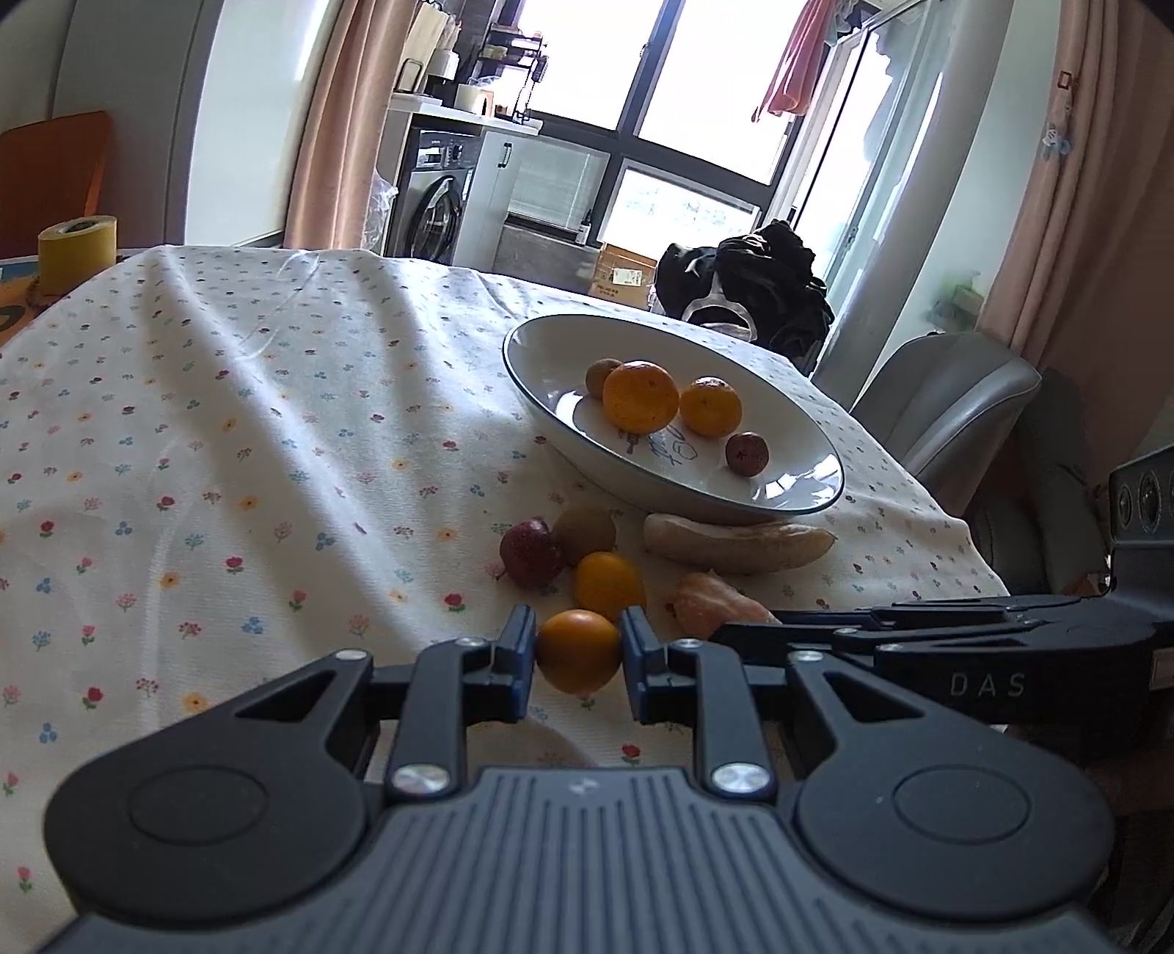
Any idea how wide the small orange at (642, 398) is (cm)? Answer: 4.4 cm.
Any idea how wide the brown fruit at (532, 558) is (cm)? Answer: 2.1 cm.
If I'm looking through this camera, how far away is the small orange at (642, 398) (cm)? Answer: 30.0 cm.
